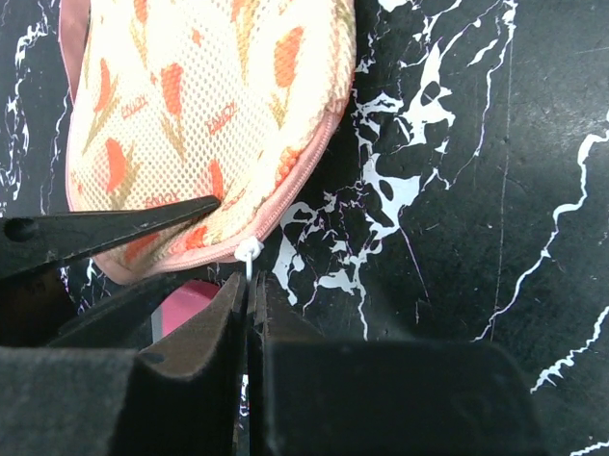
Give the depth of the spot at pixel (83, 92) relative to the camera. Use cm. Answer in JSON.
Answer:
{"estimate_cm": 21.1}
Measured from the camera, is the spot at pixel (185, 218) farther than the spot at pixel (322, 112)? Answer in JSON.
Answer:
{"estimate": true}
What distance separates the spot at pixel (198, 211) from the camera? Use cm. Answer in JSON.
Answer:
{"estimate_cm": 16.7}
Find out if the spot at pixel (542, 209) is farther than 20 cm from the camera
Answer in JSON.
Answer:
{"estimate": false}
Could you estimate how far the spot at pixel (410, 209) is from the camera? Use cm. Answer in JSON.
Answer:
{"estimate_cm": 18.2}
